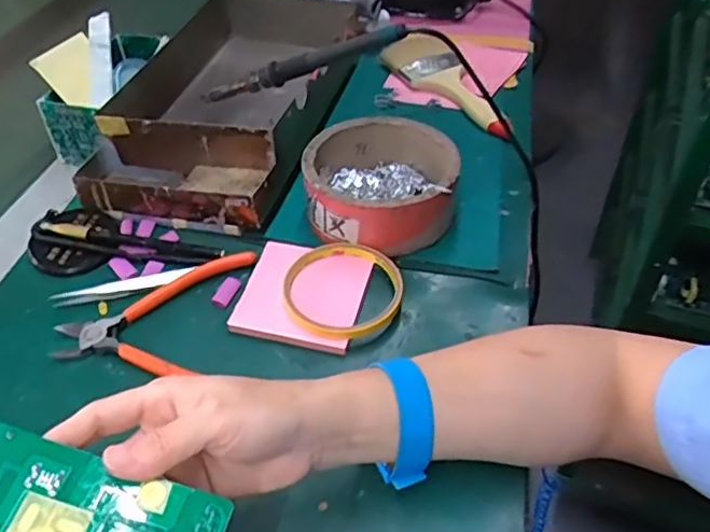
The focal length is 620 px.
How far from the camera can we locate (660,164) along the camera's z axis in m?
1.15

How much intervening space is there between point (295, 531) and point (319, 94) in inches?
14.51

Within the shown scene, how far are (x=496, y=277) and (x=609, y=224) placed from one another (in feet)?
3.27

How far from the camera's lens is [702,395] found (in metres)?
0.30

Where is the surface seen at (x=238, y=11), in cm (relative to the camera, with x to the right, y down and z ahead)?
(-13.1, -28.8, 69.1)

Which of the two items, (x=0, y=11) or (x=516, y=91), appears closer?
(x=516, y=91)

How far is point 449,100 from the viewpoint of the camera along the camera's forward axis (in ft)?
2.07

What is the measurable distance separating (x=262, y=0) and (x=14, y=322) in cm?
43.4

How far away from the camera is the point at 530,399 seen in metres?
0.33

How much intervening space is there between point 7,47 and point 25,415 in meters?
0.57

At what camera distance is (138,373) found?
1.355ft

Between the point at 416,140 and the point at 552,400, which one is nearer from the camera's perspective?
the point at 552,400

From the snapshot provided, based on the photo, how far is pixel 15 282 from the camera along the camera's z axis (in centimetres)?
46.5

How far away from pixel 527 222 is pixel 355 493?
271 mm

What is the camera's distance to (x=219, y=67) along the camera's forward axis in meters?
0.68

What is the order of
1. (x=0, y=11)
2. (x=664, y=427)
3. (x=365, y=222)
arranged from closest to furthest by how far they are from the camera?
(x=664, y=427)
(x=365, y=222)
(x=0, y=11)

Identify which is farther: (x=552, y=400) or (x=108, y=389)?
(x=108, y=389)

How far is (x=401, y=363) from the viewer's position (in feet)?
1.08

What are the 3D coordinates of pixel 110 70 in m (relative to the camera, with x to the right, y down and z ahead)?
(-0.232, -0.185, 0.580)

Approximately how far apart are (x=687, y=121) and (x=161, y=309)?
0.70 m

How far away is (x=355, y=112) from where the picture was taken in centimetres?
60.5

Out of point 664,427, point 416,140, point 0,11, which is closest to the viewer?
point 664,427

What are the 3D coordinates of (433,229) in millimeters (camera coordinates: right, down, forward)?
(60, -28, 473)
